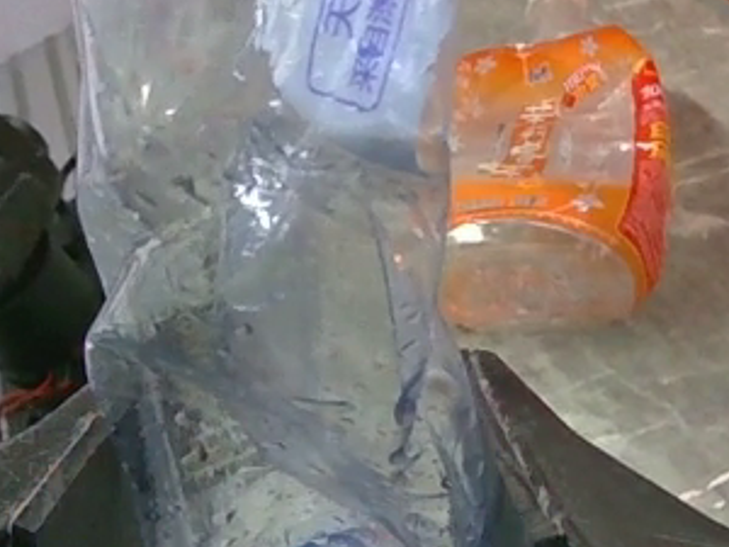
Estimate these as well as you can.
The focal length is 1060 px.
[request] point <545, 290> or point <479, 416> nearer to camera
(A) point <479, 416>
(B) point <545, 290>
[reply] A
[request] how far past point <239, 212> is point <538, 115>, depth-wise
(A) 0.390 meters
(B) 0.548 meters
[reply] A
[request] Range to point <727, 66>?
(A) 0.537 meters
(B) 0.341 meters
[reply] A
[request] How much distance separates the camera from point <132, 545>?
(A) 0.121 meters
(B) 0.074 meters
[reply] A
